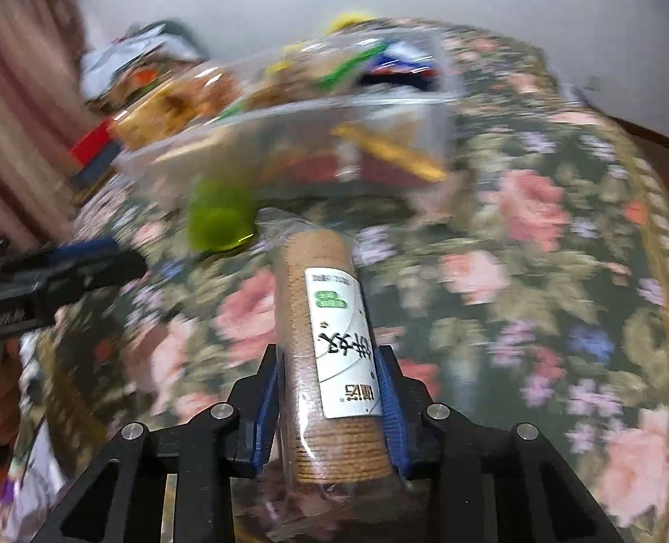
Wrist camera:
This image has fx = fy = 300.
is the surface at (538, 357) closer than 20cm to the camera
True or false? True
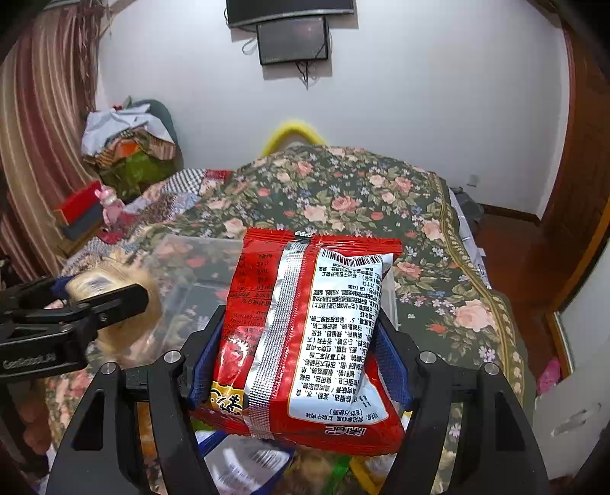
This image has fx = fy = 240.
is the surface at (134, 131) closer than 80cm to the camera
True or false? False
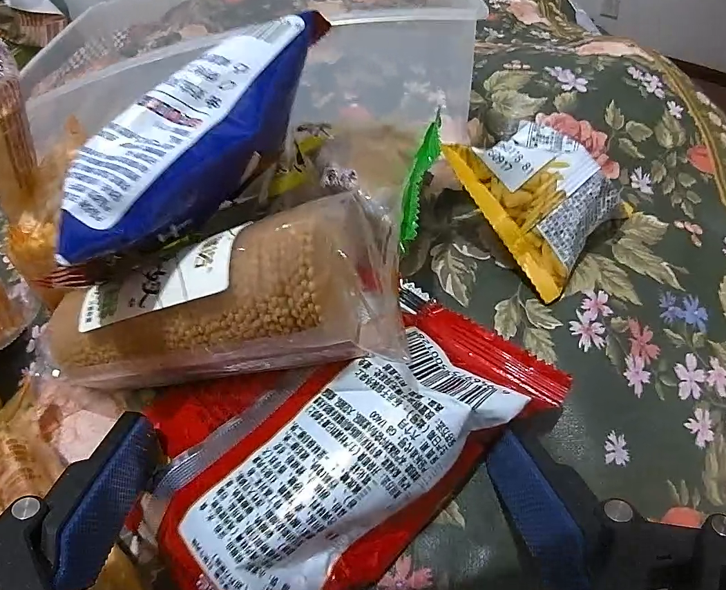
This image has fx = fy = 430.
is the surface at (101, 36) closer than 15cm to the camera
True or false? False
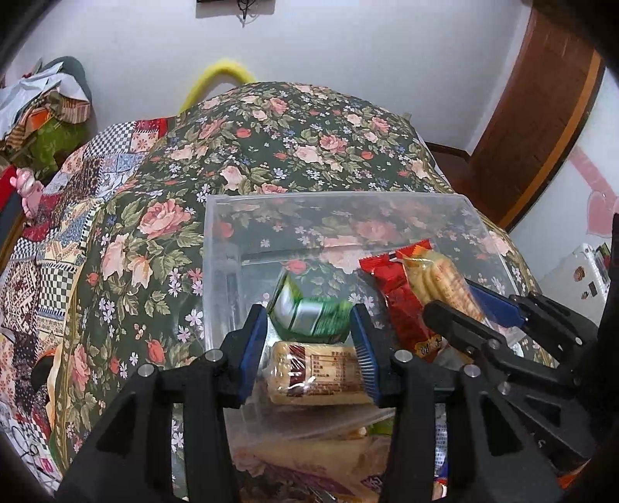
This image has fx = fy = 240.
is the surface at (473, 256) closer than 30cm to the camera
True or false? True
